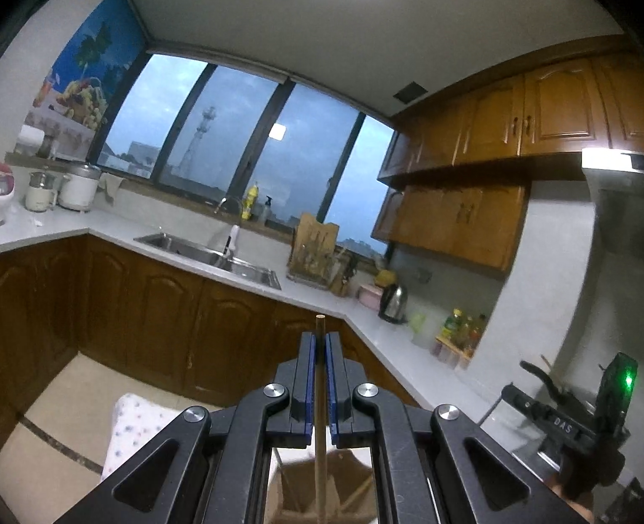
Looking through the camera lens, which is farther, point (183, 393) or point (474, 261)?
point (183, 393)

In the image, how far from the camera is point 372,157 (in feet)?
6.661

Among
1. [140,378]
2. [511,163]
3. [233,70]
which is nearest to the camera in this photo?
[511,163]

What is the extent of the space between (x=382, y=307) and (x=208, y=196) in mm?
1412

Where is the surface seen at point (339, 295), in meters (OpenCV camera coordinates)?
(0.116, 0.225, 1.733)

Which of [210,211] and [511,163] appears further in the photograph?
[210,211]

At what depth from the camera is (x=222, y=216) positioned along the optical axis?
1.616 metres

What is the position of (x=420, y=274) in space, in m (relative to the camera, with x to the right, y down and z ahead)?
(0.709, 0.087, 1.786)

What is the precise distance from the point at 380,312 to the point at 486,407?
932 mm

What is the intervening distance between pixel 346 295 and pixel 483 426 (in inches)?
52.27

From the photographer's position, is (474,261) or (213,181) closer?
(474,261)

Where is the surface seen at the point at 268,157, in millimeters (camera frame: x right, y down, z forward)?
(-397, -788, 1818)

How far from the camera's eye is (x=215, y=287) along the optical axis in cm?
114.9

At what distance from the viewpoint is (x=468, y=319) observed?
120.4 centimetres

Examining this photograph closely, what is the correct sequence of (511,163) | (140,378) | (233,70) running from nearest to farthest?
(511,163), (140,378), (233,70)

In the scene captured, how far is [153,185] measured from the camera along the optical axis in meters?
1.524

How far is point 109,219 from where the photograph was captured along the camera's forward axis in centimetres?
123.4

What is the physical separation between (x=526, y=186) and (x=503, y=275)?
15.72 inches

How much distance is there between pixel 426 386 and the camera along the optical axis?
729 mm

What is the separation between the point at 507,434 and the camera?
48.6 centimetres

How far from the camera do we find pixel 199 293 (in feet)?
3.705

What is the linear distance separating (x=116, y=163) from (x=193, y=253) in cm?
109.8

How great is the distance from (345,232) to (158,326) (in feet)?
4.951
